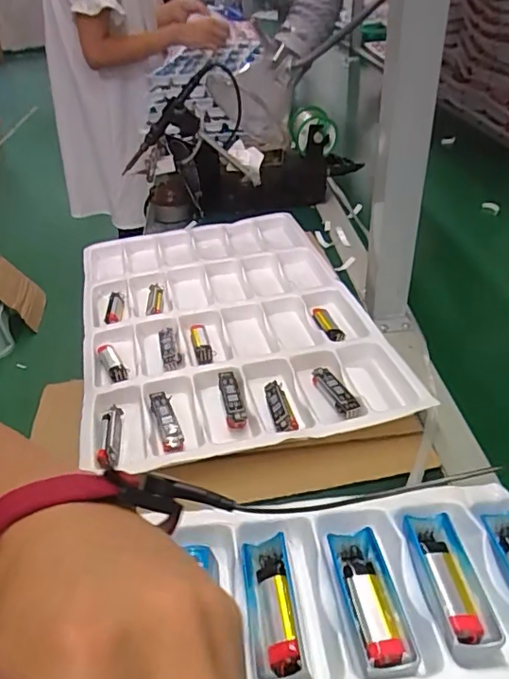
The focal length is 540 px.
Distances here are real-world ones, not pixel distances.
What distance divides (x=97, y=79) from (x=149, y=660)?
133.9cm

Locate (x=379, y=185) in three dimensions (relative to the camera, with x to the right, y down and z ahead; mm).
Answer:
(215, -267, 955)

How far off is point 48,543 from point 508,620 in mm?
248

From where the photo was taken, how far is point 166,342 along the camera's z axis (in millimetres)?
574

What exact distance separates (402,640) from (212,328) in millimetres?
412

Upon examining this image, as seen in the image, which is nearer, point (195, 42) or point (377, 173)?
point (377, 173)

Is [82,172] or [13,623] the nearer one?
[13,623]

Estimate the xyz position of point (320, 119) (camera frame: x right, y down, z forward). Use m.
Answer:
(0.103, -0.348, 0.868)

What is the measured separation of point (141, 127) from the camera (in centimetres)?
127.2

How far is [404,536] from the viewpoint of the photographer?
328mm

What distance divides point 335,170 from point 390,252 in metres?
0.19

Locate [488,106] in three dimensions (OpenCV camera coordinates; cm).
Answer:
(51.2, -51.1, 122.0)

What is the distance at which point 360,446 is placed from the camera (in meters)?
0.49

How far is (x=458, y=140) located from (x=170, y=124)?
707 millimetres

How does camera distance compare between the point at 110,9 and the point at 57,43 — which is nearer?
the point at 110,9

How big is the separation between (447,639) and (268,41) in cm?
88.3

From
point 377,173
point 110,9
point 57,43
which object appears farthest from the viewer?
point 57,43

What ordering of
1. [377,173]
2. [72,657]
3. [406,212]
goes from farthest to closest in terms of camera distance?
[377,173] > [406,212] > [72,657]

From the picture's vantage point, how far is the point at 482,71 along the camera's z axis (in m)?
1.26

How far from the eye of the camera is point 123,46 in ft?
3.78

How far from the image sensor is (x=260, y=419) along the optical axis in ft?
1.60

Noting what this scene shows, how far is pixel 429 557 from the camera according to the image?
31.9cm

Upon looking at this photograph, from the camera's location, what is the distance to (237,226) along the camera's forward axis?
0.81m
